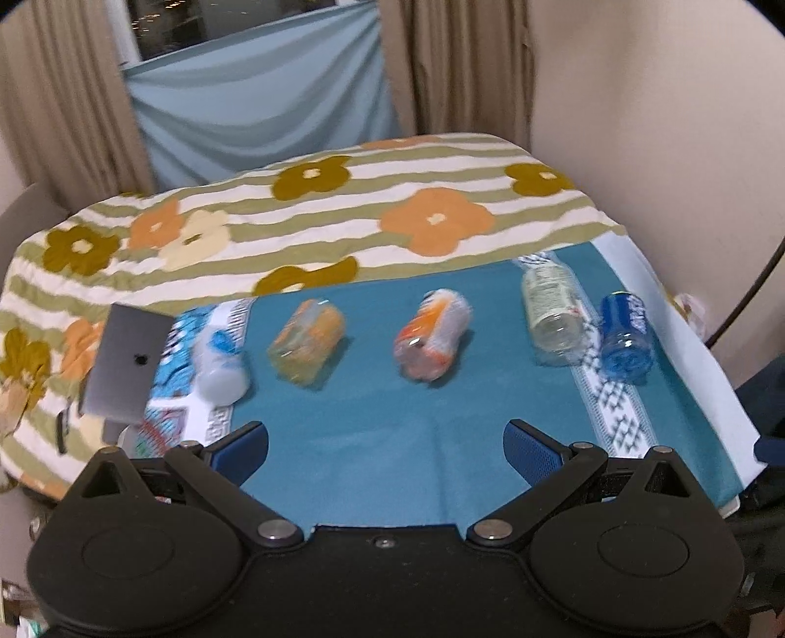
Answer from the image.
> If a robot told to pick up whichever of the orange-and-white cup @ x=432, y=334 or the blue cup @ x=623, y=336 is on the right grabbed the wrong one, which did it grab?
the orange-and-white cup
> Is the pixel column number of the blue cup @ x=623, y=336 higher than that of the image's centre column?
yes
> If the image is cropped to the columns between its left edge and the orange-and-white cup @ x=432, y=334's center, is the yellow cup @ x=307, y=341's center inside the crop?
yes
